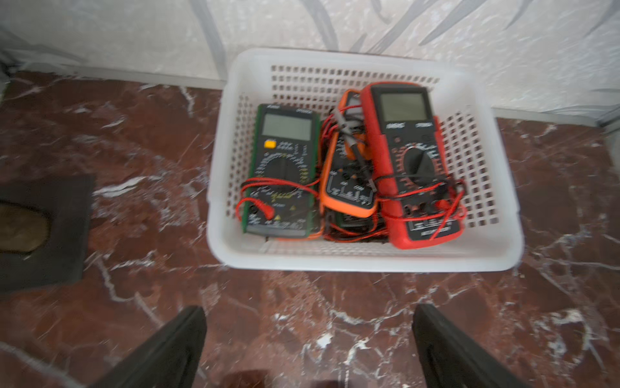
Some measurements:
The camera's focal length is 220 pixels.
Query: Give me the depth of point column 426, row 174. Answer in centimetres. Answer in a sentence.
Result: Relative to the camera, point column 426, row 174 sits at a depth of 24.1 cm.
Query: How far apart are point column 193, row 365 and the basket at column 365, row 262 in real space, point to point? Answer in centimetres. Answer in a sentence.
Result: The basket at column 365, row 262 lies at a distance from point column 193, row 365 of about 17.4 cm.
Query: Ranking the basket at column 365, row 262 and point column 348, row 335 by distance from the camera, which comes out farther? Answer in a sentence.
Result: For the basket at column 365, row 262 versus point column 348, row 335, the deeper object is point column 348, row 335.
